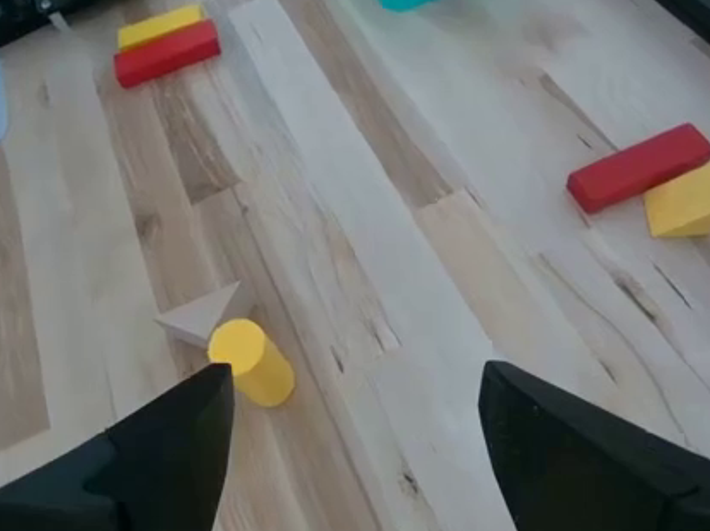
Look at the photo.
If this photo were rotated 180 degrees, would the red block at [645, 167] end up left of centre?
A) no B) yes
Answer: B)
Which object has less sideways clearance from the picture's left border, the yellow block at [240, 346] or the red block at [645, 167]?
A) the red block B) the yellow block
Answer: B)
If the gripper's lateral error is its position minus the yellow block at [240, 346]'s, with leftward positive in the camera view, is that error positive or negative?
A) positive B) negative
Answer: B)
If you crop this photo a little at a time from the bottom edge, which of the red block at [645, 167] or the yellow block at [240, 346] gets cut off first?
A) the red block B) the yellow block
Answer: B)
